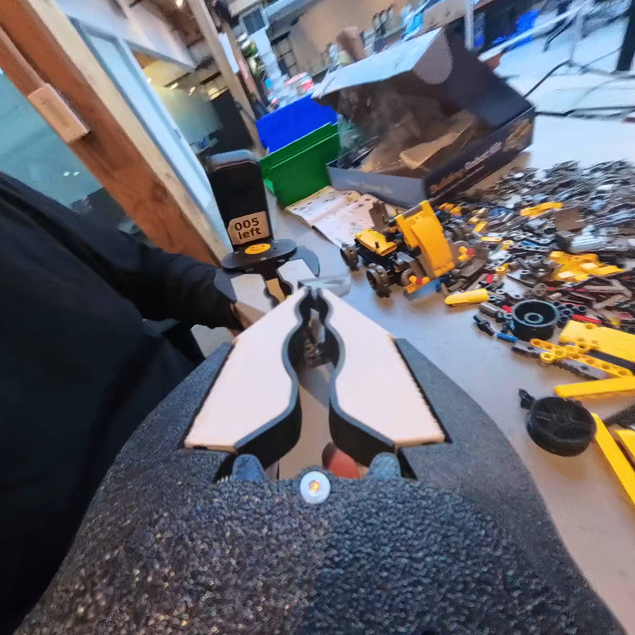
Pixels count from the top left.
how much behind the surface at <445, 402> is the surface at <613, 482>
(A) 7.6 centimeters
(B) 1.5 centimeters
(C) 2.6 centimeters
(D) 4.5 centimeters
Answer: A
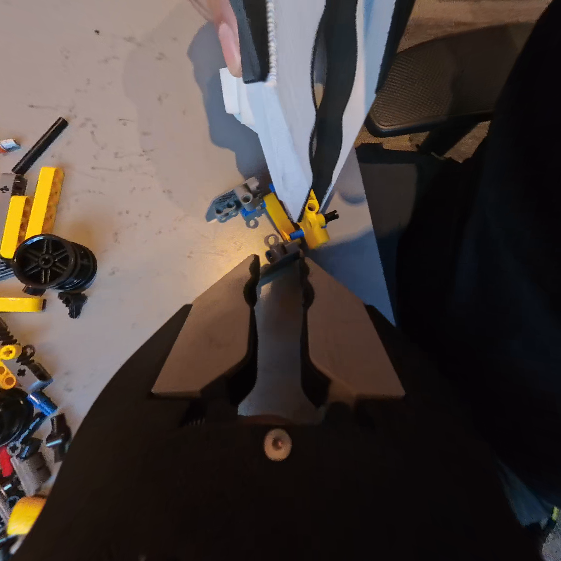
how much behind the surface at <165, 557> is the surface at <188, 36>
(A) 13.9 centimeters
(B) 62.2 centimeters
(C) 37.8 centimeters
(D) 22.9 centimeters
Answer: A
